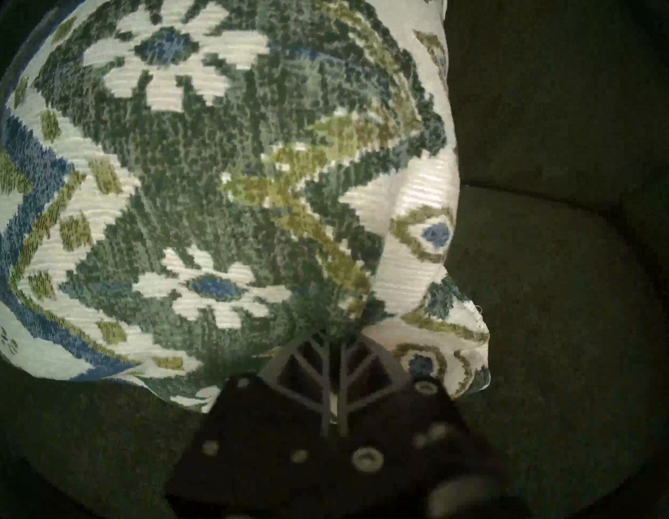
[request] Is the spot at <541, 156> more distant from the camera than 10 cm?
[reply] yes
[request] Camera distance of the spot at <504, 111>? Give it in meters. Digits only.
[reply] 0.289
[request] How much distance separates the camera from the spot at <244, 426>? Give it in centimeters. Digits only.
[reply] 6.0
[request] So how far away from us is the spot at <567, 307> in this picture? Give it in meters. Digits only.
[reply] 0.233
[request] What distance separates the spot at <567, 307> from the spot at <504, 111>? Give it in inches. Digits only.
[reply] 9.6
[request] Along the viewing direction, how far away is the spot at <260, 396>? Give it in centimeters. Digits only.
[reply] 7.1
